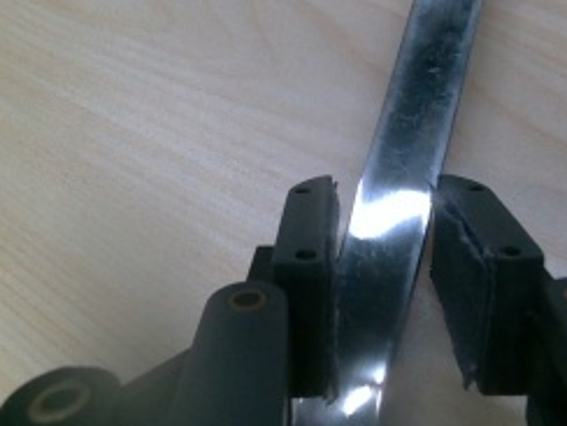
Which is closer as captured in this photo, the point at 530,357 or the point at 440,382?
the point at 530,357

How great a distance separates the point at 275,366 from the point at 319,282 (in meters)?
0.018

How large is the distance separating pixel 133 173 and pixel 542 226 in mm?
104

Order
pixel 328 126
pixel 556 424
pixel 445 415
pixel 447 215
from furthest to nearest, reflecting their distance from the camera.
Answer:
1. pixel 328 126
2. pixel 445 415
3. pixel 447 215
4. pixel 556 424

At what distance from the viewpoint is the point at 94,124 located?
0.147m

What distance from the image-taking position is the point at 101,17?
0.159 meters

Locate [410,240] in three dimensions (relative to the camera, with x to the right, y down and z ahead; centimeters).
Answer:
(2.3, 0.5, 9.1)

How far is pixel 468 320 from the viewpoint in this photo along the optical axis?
3.02 inches

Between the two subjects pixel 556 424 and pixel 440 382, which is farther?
pixel 440 382

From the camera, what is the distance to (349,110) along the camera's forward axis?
0.130 meters

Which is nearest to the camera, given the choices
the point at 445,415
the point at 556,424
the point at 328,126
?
the point at 556,424

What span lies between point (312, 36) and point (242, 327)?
100mm

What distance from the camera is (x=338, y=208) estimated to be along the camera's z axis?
0.325 feet

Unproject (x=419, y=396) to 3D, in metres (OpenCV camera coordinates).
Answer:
(0.029, 0.039, 0.106)

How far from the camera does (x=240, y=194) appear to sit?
130mm

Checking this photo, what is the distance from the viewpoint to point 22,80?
15.8 centimetres

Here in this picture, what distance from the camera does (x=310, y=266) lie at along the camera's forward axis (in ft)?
0.233

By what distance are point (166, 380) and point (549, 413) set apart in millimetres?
49

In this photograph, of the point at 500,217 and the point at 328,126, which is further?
the point at 328,126

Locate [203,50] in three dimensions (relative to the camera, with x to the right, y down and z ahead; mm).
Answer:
(-23, -47, 146)

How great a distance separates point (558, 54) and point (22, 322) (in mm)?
151

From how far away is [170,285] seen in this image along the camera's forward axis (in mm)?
127
